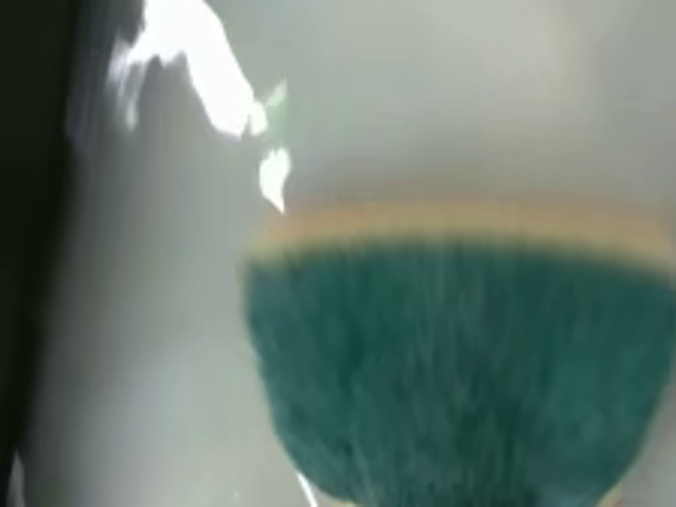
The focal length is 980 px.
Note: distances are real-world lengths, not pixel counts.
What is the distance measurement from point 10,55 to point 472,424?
0.252ft

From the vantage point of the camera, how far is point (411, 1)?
0.137 metres

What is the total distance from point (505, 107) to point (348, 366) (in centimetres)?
4.2

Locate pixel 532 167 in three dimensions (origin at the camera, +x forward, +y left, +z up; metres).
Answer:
(0.137, -0.028, 0.012)

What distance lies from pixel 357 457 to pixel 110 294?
46mm

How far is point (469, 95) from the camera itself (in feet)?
0.450

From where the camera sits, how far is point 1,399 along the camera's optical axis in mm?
151

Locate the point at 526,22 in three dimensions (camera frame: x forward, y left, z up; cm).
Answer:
(13.4, -2.7, 3.2)

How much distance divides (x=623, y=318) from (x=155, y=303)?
0.223 ft

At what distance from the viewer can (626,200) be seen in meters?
0.135

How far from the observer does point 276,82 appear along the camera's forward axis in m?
0.142

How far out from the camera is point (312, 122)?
14.2 cm

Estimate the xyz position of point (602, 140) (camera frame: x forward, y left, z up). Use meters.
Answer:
(0.134, -0.037, 0.016)

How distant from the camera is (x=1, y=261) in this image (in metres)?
0.143

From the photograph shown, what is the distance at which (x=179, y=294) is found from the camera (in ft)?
0.486

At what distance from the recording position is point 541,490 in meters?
0.126
